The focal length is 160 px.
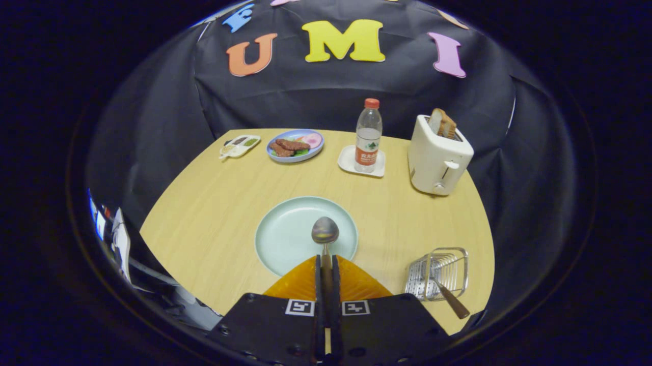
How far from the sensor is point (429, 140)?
303 mm

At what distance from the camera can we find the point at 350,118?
2.279ft

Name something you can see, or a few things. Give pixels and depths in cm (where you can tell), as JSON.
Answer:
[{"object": "toaster", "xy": [438, 152], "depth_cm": 29.6}, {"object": "wooden-looking handle", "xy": [452, 301]}, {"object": "table", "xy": [213, 204], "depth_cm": 38.0}, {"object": "small divided dish", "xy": [239, 145], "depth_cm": 57.1}, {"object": "white coaster", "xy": [348, 163], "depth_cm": 48.9}, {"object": "plate", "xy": [285, 239], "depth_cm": 31.0}]

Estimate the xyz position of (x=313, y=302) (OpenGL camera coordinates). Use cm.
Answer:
(-0.9, -6.9, -6.4)

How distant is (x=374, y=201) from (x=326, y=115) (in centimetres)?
55.1

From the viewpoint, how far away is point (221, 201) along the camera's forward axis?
38.8 centimetres

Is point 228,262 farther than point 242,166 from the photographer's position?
No

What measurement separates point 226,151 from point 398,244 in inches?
26.57

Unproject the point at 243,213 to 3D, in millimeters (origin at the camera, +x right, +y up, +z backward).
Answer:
(-216, -76, -362)

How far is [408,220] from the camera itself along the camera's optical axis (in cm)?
33.9

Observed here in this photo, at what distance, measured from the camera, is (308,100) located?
0.662 metres

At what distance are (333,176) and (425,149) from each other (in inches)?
10.14

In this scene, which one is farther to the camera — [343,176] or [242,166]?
[242,166]

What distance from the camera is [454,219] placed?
12.61 inches

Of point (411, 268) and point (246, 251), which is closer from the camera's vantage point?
point (411, 268)

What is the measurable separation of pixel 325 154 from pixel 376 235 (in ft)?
1.124

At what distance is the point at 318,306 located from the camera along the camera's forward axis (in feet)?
0.201

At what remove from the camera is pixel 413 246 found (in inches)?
11.46
